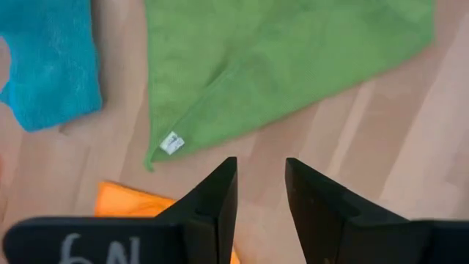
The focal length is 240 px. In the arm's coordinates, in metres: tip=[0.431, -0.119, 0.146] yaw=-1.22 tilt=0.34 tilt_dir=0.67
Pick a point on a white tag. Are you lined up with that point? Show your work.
White tag: pixel (173, 142)
Going straight down, the gripper lands at: (259, 145)
Gap right in the image ≈ -0.097 m
Gap up in the image ≈ 0.003 m
Image right, in the arm's axes = (cos(yaw), sin(yaw)) = (cos(-1.22), sin(-1.22)) = (0.344, -0.939)
Image up, in the arm's axes = (-sin(yaw), cos(yaw)) = (0.939, 0.344)
Move = gap right × image right + gap up × image up = -0.097 × (0.344, -0.939) + 0.003 × (0.939, 0.344) = (-0.031, 0.092) m
New position = tip + move = (0.431, -0.119) + (-0.031, 0.092) = (0.400, -0.027) m
Length of the move = √((-0.031)² + 0.092²) = 0.097 m
Lined up (within 0.02 m)? 0.097 ≥ 0.02, so no
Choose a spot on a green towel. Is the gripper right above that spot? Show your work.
Green towel: pixel (251, 58)
Going straight down, the gripper lands at: (259, 145)
Gap right in the image ≈ -0.008 m
Gap up in the image ≈ 0.091 m
Image right, in the arm's axes = (cos(yaw), sin(yaw)) = (cos(-1.22), sin(-1.22)) = (0.344, -0.939)
Image up, in the arm's axes = (-sin(yaw), cos(yaw)) = (0.939, 0.344)
Move = gap right × image right + gap up × image up = -0.008 × (0.344, -0.939) + 0.091 × (0.939, 0.344) = (0.083, 0.039) m
New position = tip + move = (0.431, -0.119) + (0.083, 0.039) = (0.514, -0.080) m
Length of the move = √(0.083² + 0.039²) = 0.092 m
Lined up (within 0.02 m)? 0.092 ≥ 0.02, so no
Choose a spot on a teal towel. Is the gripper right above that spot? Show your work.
Teal towel: pixel (49, 94)
Going straight down, the gripper lands at: (259, 145)
Gap right in the image ≈ -0.221 m
Gap up in the image ≈ 0.054 m
Image right, in the arm's axes = (cos(yaw), sin(yaw)) = (cos(-1.22), sin(-1.22)) = (0.344, -0.939)
Image up, in the arm's axes = (-sin(yaw), cos(yaw)) = (0.939, 0.344)
Move = gap right × image right + gap up × image up = -0.221 × (0.344, -0.939) + 0.054 × (0.939, 0.344) = (-0.025, 0.226) m
New position = tip + move = (0.431, -0.119) + (-0.025, 0.226) = (0.406, 0.107) m
Length of the move = √((-0.025)² + 0.226²) = 0.227 m
Lined up (within 0.02 m)? 0.227 ≥ 0.02, so no
